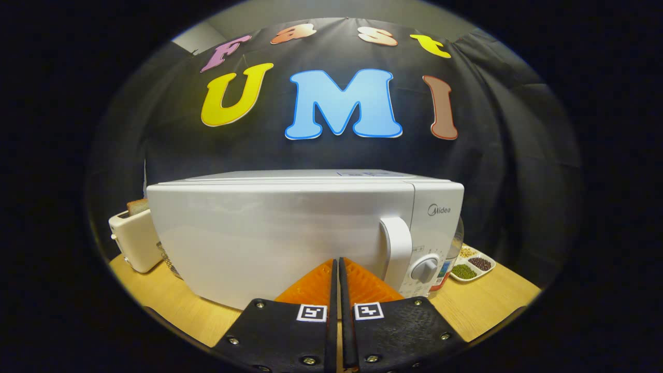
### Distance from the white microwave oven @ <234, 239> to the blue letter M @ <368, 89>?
That's roughly 557 mm.

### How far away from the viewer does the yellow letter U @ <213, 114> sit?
Roughly 434 mm.

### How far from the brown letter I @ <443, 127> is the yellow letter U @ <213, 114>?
Estimated: 827 mm.

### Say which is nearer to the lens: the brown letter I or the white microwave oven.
The white microwave oven is in front.

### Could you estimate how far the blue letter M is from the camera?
The camera is 434 mm from the blue letter M.

